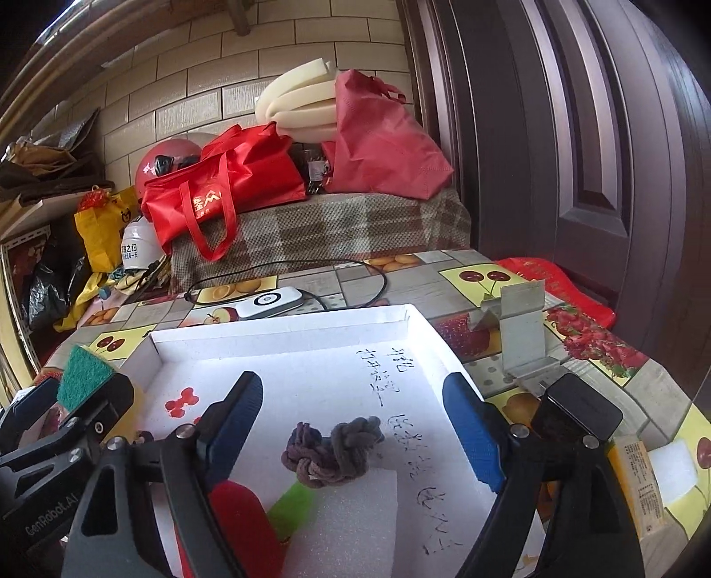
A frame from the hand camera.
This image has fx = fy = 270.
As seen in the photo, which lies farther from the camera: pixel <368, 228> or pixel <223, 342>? pixel <368, 228>
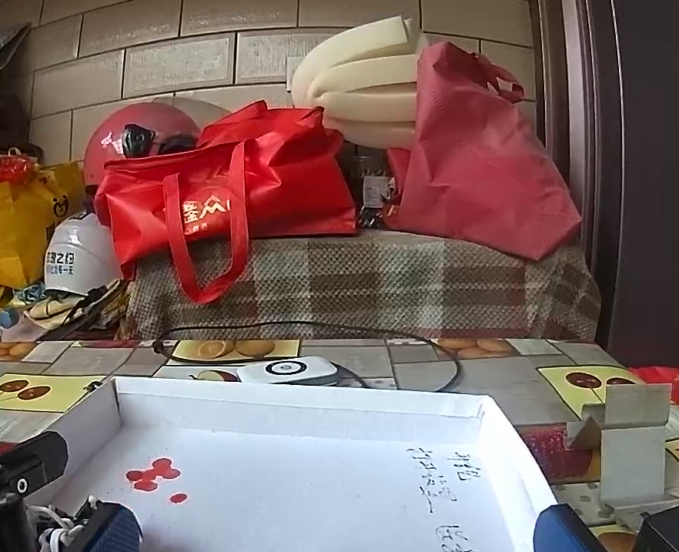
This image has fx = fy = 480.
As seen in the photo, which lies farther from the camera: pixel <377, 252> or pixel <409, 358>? pixel <377, 252>
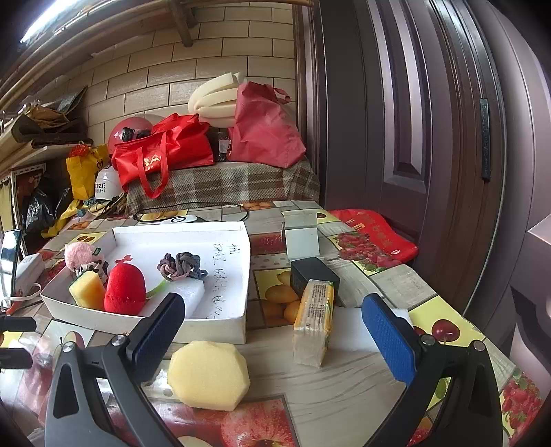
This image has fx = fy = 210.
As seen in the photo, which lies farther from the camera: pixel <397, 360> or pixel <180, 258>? pixel <180, 258>
